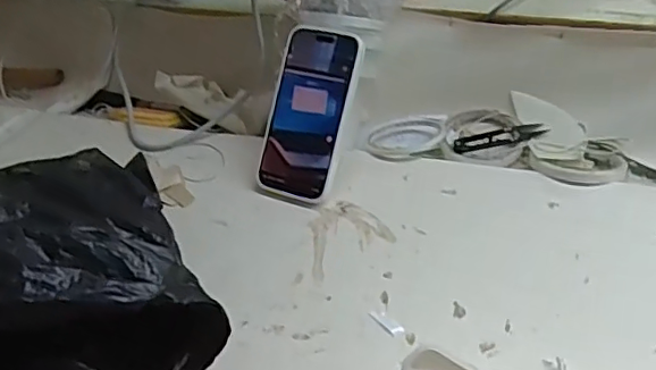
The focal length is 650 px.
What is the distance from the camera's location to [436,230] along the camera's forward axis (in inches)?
23.23

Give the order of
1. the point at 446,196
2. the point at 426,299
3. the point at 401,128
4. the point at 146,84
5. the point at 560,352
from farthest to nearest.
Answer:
the point at 146,84 → the point at 401,128 → the point at 446,196 → the point at 426,299 → the point at 560,352

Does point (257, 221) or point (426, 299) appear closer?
point (426, 299)

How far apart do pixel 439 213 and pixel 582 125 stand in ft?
0.69

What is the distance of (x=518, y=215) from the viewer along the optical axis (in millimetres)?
589

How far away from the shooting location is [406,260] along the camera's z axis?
567 millimetres

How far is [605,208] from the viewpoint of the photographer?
58.4cm

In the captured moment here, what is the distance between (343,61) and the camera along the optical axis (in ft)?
2.04

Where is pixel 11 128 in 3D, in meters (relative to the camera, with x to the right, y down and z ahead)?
(-0.386, -0.069, 0.790)

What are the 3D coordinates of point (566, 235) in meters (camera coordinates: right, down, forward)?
(0.209, 0.044, 0.566)

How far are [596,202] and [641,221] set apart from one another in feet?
0.14

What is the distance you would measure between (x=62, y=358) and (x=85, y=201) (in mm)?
108

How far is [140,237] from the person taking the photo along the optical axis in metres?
0.43

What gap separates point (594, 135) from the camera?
68.8 centimetres

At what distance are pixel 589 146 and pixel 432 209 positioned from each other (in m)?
0.20

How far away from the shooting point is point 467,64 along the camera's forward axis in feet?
2.40

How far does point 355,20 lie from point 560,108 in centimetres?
25.0

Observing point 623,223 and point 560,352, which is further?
point 623,223

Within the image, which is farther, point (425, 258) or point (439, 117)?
point (439, 117)

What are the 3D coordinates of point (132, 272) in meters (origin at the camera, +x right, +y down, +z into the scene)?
(-0.124, 0.056, 0.409)

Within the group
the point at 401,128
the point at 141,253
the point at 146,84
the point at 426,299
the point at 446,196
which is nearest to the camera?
the point at 141,253

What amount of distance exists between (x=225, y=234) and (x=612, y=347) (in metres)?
0.35

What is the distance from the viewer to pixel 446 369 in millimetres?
405
